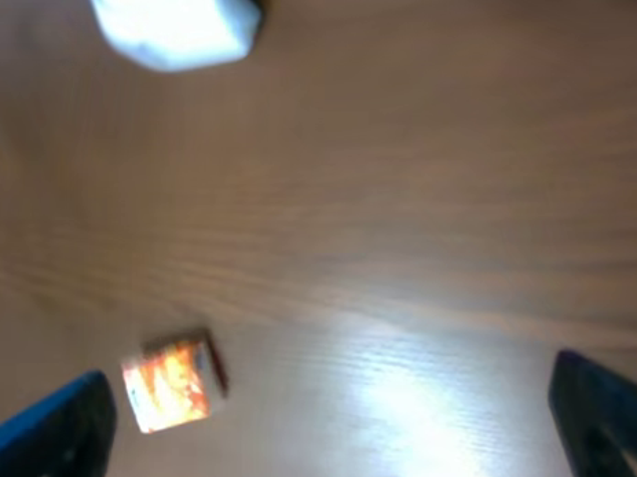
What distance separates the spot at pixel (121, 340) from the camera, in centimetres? 39.9 centimetres
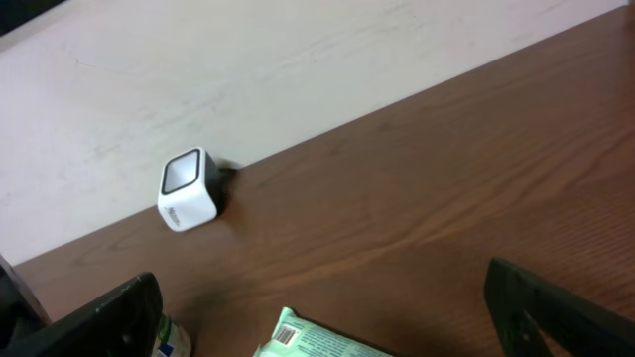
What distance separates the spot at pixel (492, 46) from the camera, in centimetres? 54.4 centimetres
